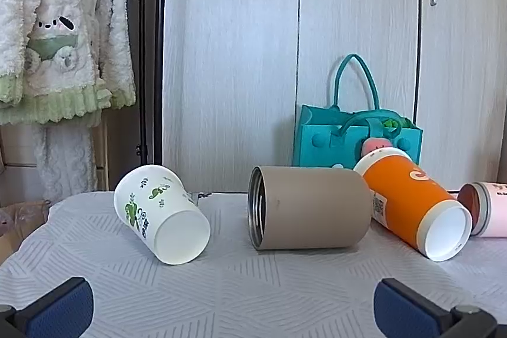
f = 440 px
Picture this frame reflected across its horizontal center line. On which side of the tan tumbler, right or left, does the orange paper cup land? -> Right
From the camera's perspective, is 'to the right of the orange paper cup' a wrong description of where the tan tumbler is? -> Yes
